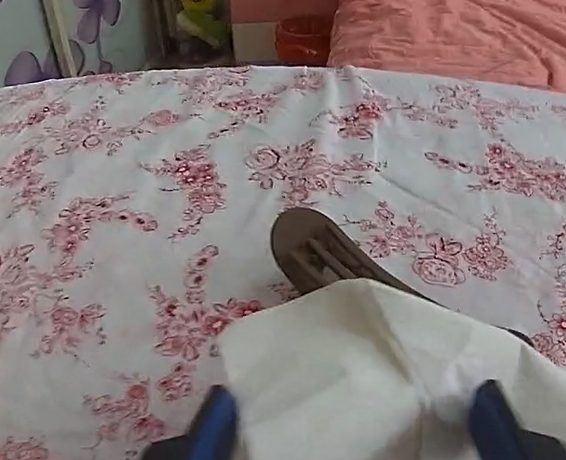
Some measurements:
What's the depth to the floral cloth at (36, 249), in centimeters? Leave out the unit.
=> 22.0
Depth of the crumpled white tissue at (409, 419) from the viewer, in centimeters? Leave out the unit.
=> 10.2
How far into the scene is point (436, 156), counting from the camera, in centimeters? Leave out the unit.
=> 24.8
distance camera point (399, 0)
(Unit: centimeters) Leave out the unit.
=> 123.8
Point (83, 159) or point (500, 298), which one's closer?
=> point (500, 298)
